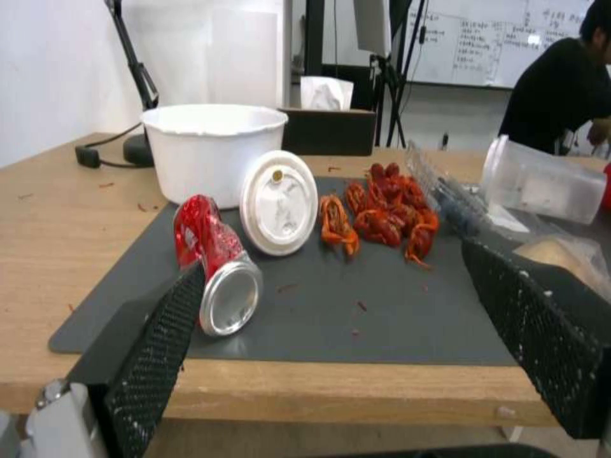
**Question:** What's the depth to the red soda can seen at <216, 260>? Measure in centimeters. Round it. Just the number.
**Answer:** 26

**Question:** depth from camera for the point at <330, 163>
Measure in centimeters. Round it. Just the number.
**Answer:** 69

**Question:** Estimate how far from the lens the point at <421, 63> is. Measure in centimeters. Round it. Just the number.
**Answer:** 242

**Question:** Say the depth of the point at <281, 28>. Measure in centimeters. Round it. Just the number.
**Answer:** 74

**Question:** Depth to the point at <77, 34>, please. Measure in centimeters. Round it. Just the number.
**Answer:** 74

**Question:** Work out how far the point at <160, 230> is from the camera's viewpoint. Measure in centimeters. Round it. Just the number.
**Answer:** 41

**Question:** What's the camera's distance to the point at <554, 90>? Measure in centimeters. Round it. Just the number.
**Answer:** 157

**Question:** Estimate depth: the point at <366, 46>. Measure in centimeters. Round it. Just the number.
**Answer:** 146

